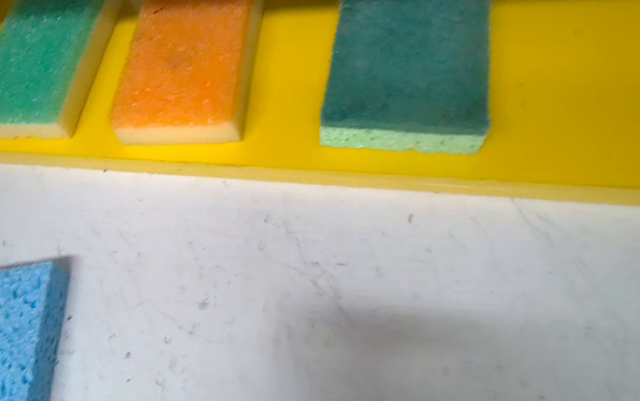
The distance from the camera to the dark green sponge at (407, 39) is 20.6 cm.
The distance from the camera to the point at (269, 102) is 22.3 cm.
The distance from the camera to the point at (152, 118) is 20.1 cm.
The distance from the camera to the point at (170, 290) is 19.0 cm.
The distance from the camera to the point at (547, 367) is 16.5 cm.
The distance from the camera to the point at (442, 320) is 17.6 cm.
